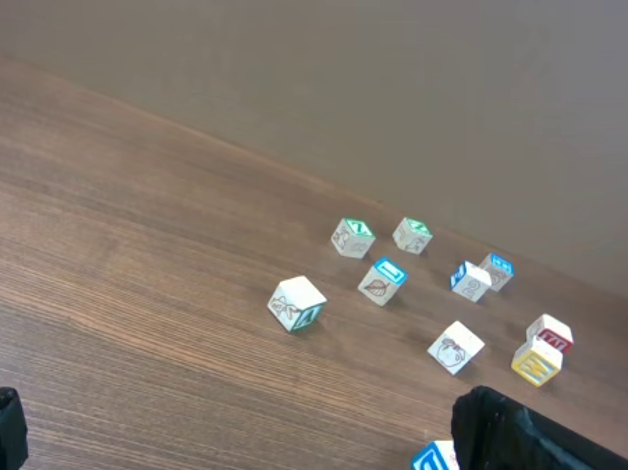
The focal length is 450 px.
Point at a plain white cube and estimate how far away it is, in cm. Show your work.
Location: (458, 345)
Endpoints: (441, 363), (470, 331)
Size in pixels = √((470 - 441)² + (363 - 331)²) = 43 px
Actual size ≈ 3.8 cm
Depth = focal length × actual size / size in pixels = 450 × 3.8 / 43 = 39.8 cm
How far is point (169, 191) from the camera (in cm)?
46.3
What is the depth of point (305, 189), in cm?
58.3
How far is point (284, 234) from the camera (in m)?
0.478
